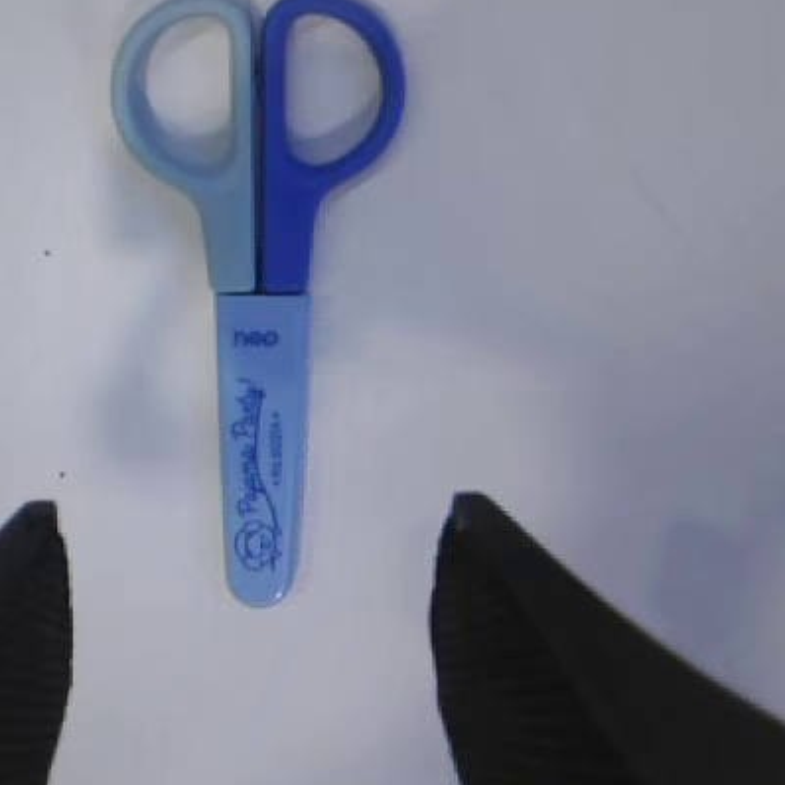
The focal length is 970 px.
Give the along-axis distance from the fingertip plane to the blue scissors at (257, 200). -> Roughly 8.1 cm.
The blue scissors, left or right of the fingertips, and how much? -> Right: 0.4 cm.
